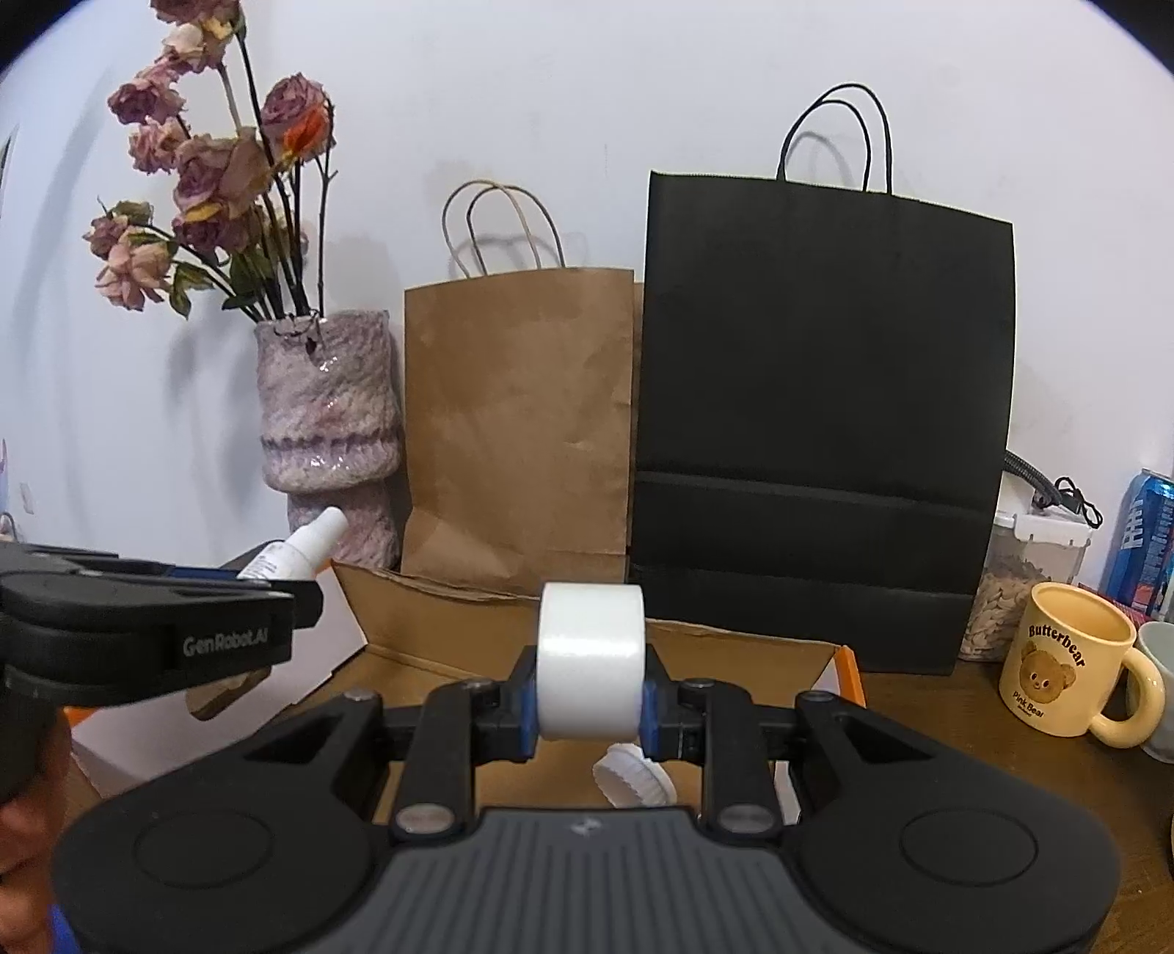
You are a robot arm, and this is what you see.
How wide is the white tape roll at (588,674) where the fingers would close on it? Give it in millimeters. Something like 23 mm.
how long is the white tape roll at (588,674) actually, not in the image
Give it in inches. I'd put the white tape roll at (588,674) at 1.4 in.
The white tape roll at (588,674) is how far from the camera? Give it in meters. 0.115 m from the camera.
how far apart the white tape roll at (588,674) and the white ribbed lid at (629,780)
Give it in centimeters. Best guess: 13.0 cm.
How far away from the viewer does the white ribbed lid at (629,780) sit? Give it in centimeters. The depth is 21.8 cm.
